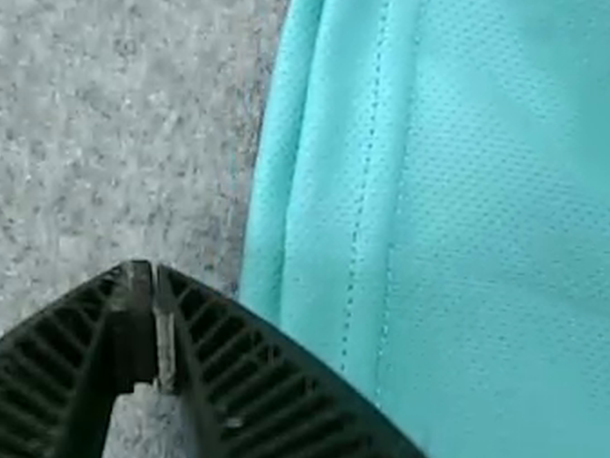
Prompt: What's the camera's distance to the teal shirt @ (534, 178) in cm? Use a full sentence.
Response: In camera coordinates, the teal shirt @ (534, 178) has a depth of 15.3 cm.

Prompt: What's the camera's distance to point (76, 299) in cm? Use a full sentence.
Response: In camera coordinates, point (76, 299) has a depth of 11.8 cm.

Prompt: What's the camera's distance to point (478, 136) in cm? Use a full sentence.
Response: In camera coordinates, point (478, 136) has a depth of 15.1 cm.

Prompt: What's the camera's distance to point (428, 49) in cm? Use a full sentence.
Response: In camera coordinates, point (428, 49) has a depth of 15.1 cm.

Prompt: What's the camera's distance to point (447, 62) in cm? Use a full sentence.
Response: In camera coordinates, point (447, 62) has a depth of 15.1 cm.

